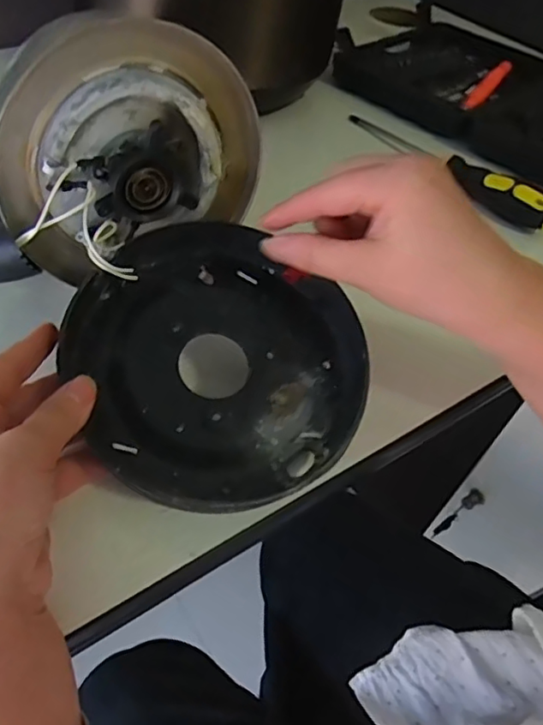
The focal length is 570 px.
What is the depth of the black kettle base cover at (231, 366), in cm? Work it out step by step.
Edge pixels: (56, 366), (370, 366)
Actual size ≈ 16.6 cm
Size in pixels = 370 - 56 = 314 px
Depth = focal length · actual size / size in pixels = 570 · 16.6 / 314 = 30.1 cm
